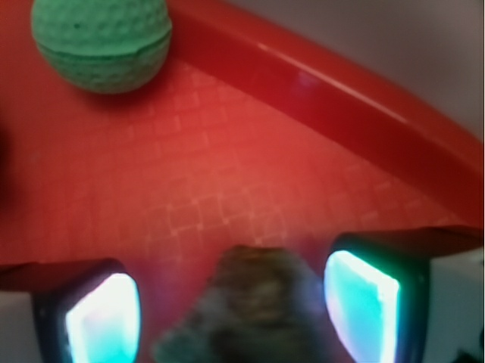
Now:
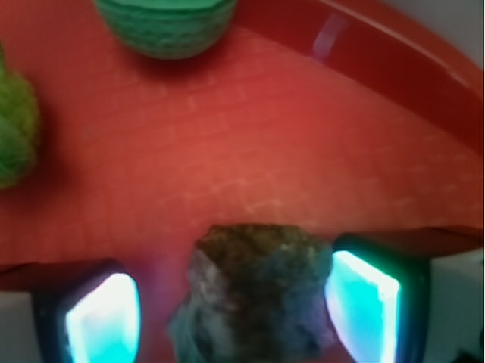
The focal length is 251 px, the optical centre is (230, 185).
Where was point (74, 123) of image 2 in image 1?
[25, 149]
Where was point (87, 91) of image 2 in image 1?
[39, 119]
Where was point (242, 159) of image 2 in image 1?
[173, 188]
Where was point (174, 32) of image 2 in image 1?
[103, 73]
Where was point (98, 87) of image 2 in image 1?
[49, 115]
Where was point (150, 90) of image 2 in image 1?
[94, 120]
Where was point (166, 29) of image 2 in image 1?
[95, 71]
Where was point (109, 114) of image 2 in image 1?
[56, 141]
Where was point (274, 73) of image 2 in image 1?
[209, 106]
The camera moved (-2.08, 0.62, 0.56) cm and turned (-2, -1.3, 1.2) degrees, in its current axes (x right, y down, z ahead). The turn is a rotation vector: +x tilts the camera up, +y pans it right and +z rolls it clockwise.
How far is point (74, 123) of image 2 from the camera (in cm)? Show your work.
Same point in image 1: (25, 149)
Lens distortion: too large to triangulate
Depth ≈ 8.2 cm
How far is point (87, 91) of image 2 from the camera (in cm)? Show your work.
Same point in image 1: (39, 119)
Lens distortion: too large to triangulate
Depth ≈ 8.4 cm
